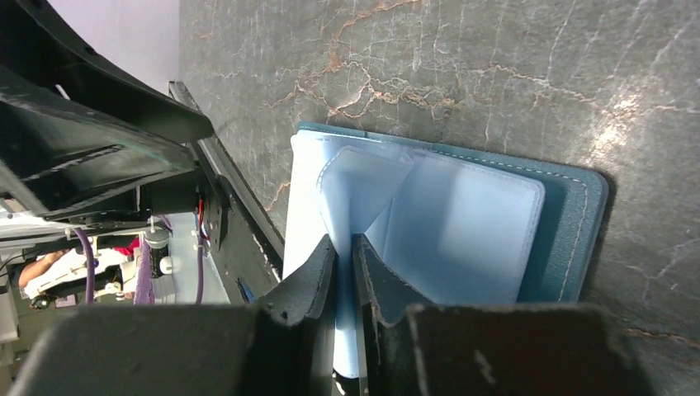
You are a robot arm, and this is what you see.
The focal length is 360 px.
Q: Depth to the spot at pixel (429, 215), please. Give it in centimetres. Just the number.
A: 13.1
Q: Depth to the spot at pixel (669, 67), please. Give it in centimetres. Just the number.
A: 8.0
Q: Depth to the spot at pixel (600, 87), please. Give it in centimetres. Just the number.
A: 9.1
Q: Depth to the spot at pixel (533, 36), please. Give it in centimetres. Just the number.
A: 10.5
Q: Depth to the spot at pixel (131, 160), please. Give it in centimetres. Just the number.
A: 19.3
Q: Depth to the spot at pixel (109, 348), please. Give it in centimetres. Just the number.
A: 3.1
